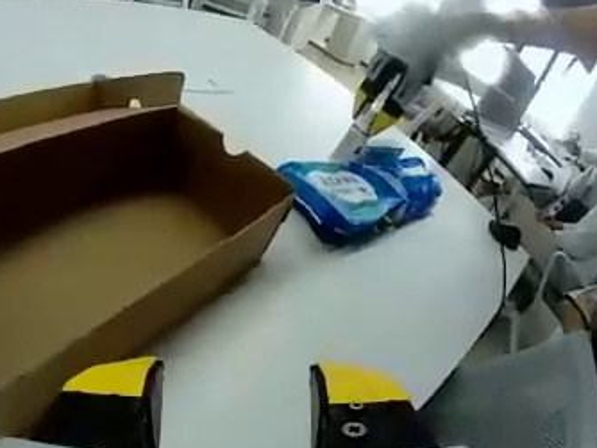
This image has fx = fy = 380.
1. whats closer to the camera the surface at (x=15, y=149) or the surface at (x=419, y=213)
The surface at (x=15, y=149).
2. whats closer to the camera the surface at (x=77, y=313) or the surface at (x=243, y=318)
The surface at (x=77, y=313).
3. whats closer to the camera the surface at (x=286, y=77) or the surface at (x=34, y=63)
The surface at (x=34, y=63).
